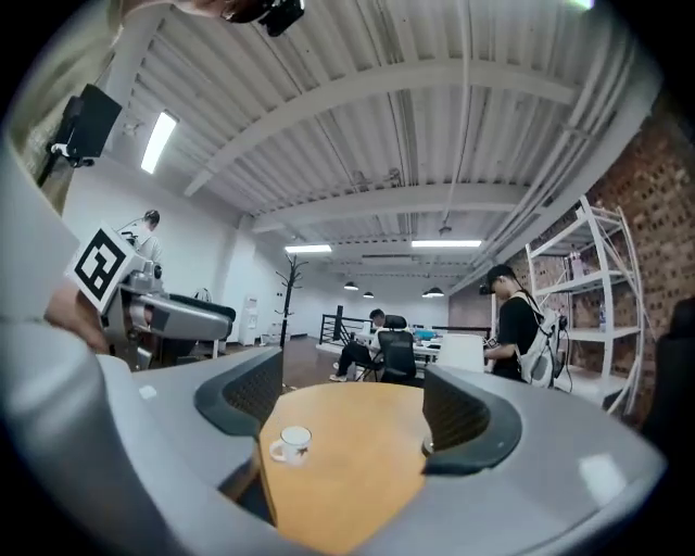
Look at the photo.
- Is the camera more than 0.8 metres away from the spot at pixel [265, 164]?
= Yes.
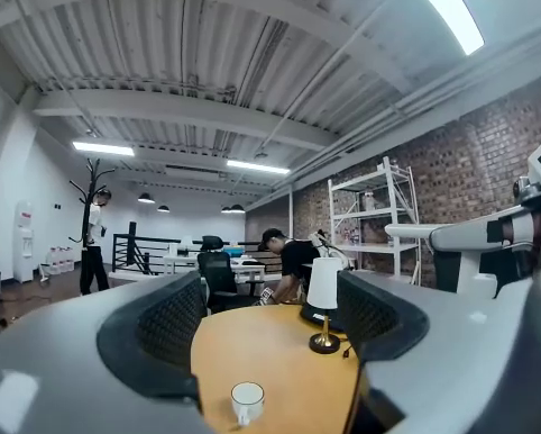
- Is the camera more than 6 metres away from the spot at pixel [216, 141]?
= No.
